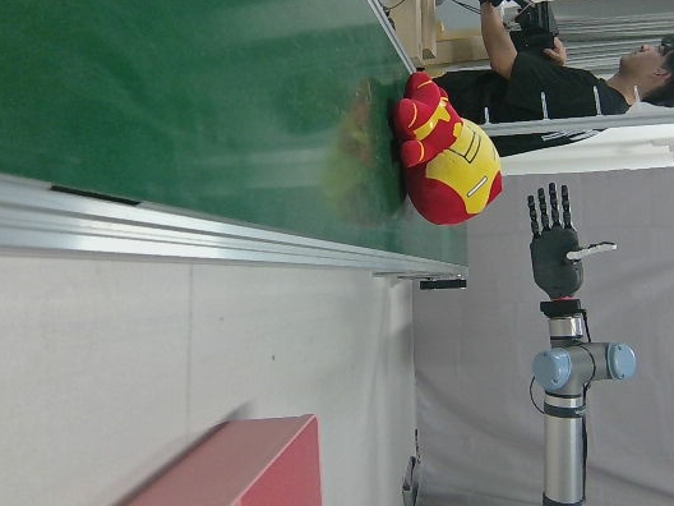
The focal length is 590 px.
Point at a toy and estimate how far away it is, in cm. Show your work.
Pixel: (449, 157)
Edge pixels: (406, 182), (469, 121)
Apparent span = √((469 − 406)² + (182 − 121)²) = 88 px
Real span ≈ 11.0 cm
Distance = focal length × real span / apparent span = 590 × 11.0 / 88 = 73.8 cm
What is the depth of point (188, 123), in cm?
25.9
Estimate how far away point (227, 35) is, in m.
0.300
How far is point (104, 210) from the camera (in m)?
0.206
